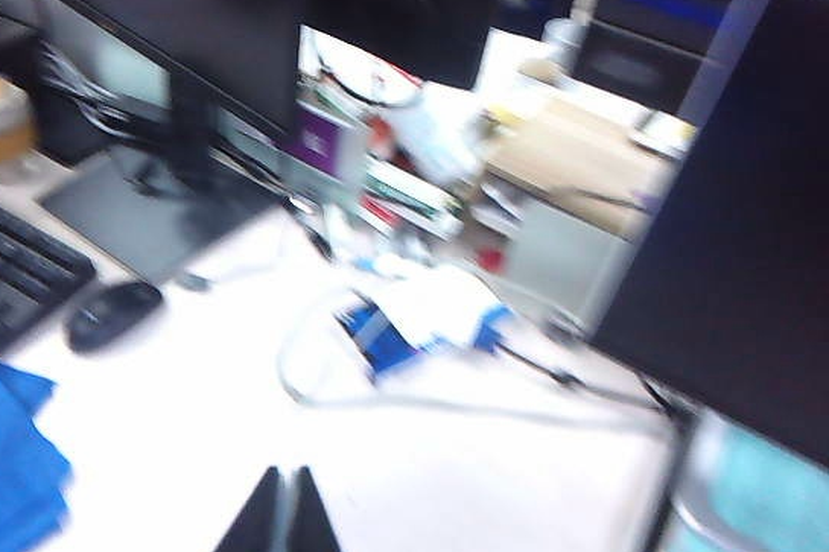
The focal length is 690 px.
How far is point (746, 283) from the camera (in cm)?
46.0
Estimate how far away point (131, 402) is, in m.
0.693
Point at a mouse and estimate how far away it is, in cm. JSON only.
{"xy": [114, 310], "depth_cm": 73.9}
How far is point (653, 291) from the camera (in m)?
0.505
